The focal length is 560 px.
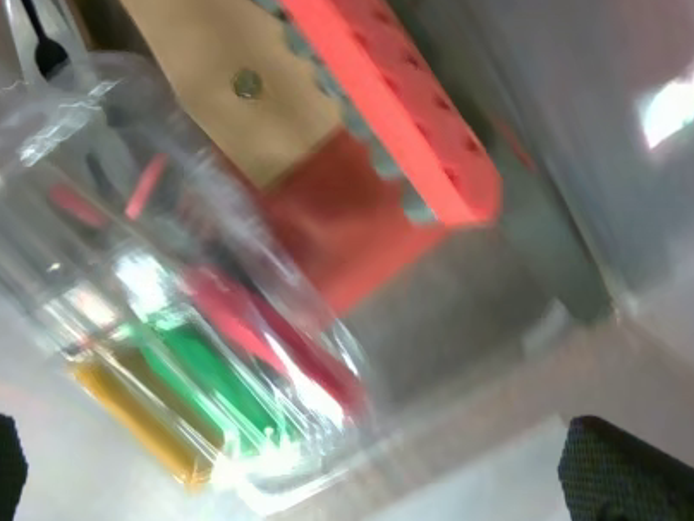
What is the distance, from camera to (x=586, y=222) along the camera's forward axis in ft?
0.649

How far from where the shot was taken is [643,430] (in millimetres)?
245

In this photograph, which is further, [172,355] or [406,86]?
[172,355]

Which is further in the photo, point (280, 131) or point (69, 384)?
point (69, 384)

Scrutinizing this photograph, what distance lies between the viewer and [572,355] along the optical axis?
0.731 ft

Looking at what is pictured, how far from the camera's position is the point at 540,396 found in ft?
0.753

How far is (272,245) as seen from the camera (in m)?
0.168

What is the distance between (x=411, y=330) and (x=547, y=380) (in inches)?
2.40

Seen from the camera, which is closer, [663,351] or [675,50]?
[675,50]

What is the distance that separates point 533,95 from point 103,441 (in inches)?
7.76

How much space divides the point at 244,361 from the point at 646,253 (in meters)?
0.145

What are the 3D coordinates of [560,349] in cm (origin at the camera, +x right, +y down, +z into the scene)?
(8.0, 3.4, 22.1)

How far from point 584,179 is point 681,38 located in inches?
1.91

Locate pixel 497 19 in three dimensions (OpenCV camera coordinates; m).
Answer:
(0.043, -0.070, 0.164)

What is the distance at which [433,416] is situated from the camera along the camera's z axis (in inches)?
8.94

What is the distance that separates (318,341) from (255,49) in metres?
0.090

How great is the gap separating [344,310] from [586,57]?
0.353ft

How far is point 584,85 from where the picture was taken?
6.96 inches

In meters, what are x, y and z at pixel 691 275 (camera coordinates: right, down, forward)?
(0.123, 0.005, 0.214)

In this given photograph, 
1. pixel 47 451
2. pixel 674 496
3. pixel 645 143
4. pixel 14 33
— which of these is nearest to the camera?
pixel 674 496

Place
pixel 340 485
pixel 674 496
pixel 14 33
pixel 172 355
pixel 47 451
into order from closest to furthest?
1. pixel 674 496
2. pixel 14 33
3. pixel 172 355
4. pixel 47 451
5. pixel 340 485

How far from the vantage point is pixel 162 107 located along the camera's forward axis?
151 mm

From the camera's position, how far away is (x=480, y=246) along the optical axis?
0.196 meters
